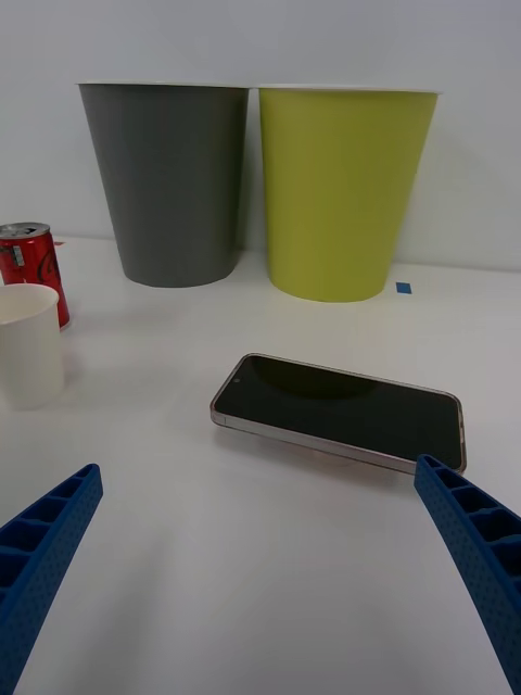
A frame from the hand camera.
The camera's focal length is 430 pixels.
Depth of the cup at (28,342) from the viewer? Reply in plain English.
The camera is 304 mm from the cup at (28,342).

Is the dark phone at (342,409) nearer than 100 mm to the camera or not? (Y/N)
N.

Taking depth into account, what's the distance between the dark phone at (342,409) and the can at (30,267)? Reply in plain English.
I'd say 313 mm.

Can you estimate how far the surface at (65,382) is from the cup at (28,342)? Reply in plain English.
I'd say 73 mm.

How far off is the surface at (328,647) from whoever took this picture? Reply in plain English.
The depth is 196 mm.

